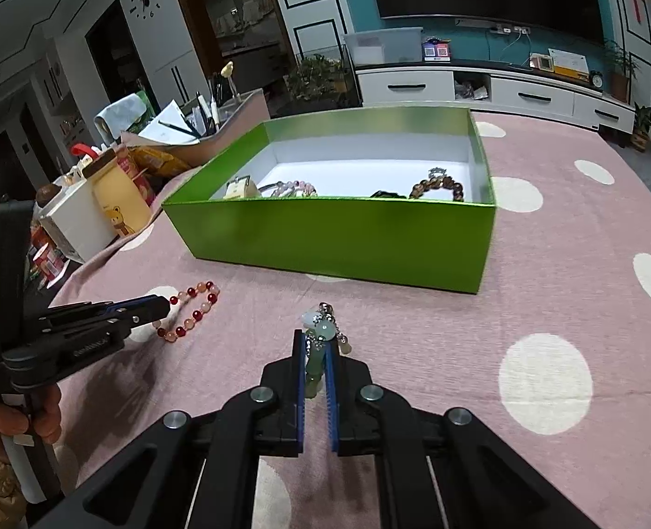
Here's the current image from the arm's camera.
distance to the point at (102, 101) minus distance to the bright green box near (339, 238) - 2137 millimetres.
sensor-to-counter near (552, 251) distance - 187 millimetres.
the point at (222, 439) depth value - 54 millimetres.
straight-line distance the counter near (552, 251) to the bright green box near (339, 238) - 186 millimetres.
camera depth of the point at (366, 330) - 185 millimetres.
